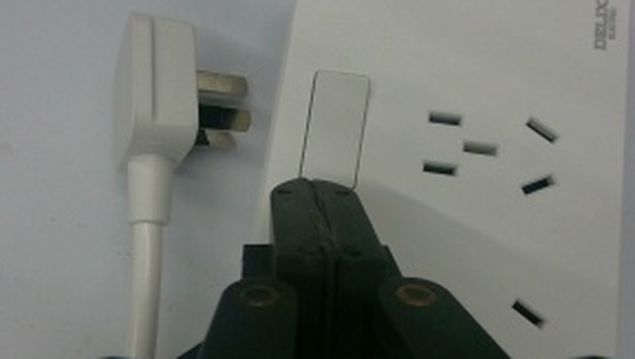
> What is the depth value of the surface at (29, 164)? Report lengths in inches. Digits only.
5.6
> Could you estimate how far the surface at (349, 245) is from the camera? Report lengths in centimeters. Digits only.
7.8
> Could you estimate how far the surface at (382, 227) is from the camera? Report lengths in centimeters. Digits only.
11.5
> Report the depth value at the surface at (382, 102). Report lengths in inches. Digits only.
4.8
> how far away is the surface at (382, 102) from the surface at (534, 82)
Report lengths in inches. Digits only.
1.5
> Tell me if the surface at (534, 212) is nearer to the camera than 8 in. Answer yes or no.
Yes.
